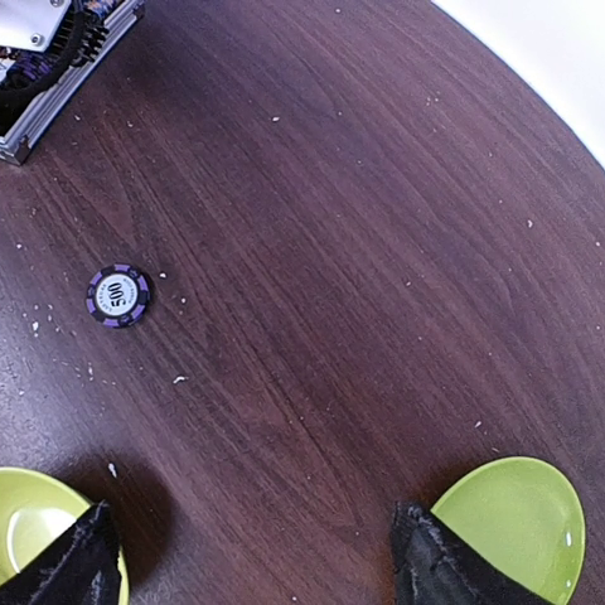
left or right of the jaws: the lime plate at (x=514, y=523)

right

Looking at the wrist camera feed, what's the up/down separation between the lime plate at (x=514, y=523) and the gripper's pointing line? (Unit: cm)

14.1 cm down

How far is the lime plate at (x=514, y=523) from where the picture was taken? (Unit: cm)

22.3 cm

